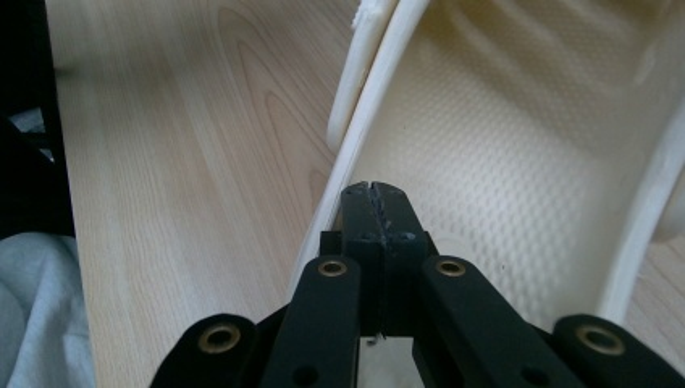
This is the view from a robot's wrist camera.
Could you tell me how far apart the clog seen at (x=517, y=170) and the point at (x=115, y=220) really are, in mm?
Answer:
196 millimeters
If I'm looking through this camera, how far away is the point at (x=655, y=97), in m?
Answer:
0.134 meters
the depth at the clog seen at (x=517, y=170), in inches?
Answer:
5.6 inches
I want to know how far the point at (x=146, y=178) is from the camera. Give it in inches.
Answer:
7.5 inches
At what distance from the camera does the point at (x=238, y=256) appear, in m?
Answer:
0.159 meters
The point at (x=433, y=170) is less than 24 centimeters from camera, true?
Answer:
Yes
